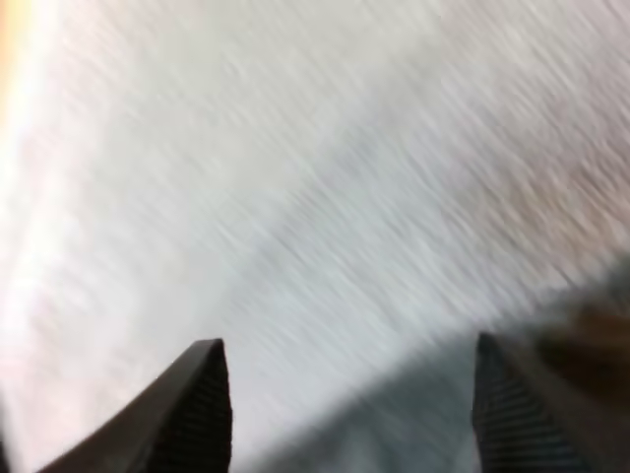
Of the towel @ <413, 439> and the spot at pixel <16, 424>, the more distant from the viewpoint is the spot at pixel <16, 424>.
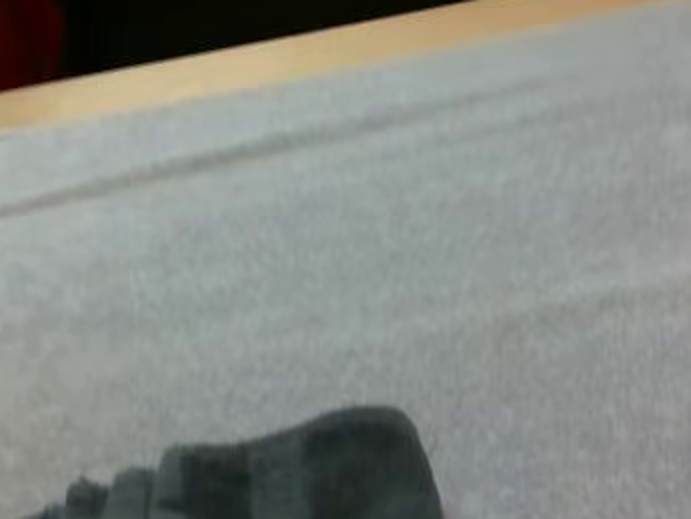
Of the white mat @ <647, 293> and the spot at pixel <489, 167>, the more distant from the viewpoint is the spot at pixel <489, 167>.
